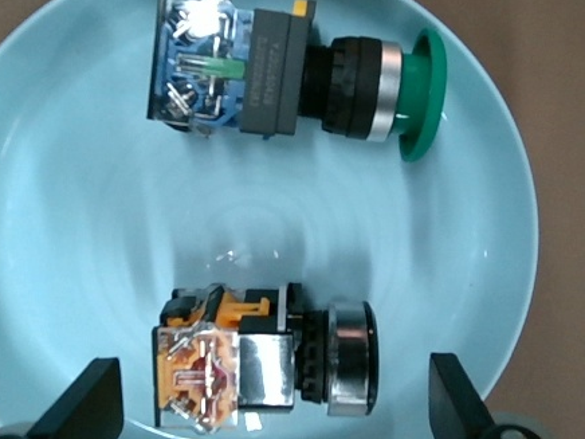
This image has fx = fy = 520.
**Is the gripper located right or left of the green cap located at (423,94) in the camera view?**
left

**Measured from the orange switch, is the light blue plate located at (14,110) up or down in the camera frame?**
up

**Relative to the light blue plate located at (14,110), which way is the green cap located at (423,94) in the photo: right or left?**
right

